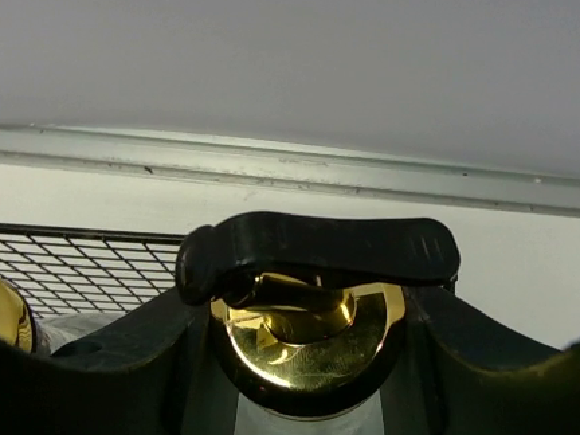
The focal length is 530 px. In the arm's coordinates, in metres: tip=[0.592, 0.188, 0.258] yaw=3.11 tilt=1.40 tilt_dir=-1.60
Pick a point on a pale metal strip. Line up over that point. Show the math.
Pale metal strip: at (286, 159)
Where the gripper would land: (317, 392)
Offset right in the image ~ -0.027 m
Offset up in the image ~ 0.186 m
Image right, in the arm's axes = (cos(yaw), sin(yaw)) = (cos(3.11), sin(3.11)) = (-1.000, 0.032)
Image up, in the arm's axes = (-sin(yaw), cos(yaw)) = (-0.032, -1.000)
Move = offset right * image right + offset up * image up = -0.027 * (-1.000, 0.032) + 0.186 * (-0.032, -1.000) = (0.021, -0.187) m
New position = tip + move = (0.592, 0.188) + (0.021, -0.187) = (0.613, 0.001) m
Distance to move = sqrt(0.021**2 + (-0.187)**2) = 0.188 m
Lined up already (within 0.02 m)? 0.188 >= 0.02, so no
